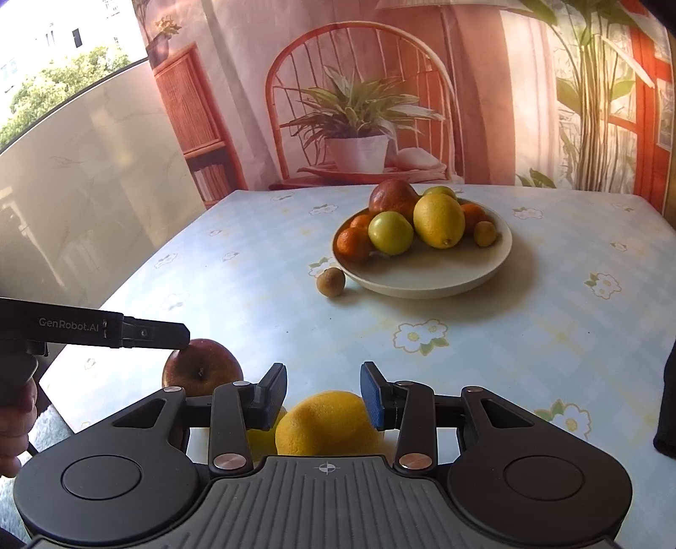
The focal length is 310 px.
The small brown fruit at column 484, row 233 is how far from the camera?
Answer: Close to 11.8 inches.
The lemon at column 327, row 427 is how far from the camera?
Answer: Close to 5.0 inches.
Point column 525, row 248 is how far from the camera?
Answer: Close to 11.7 inches.
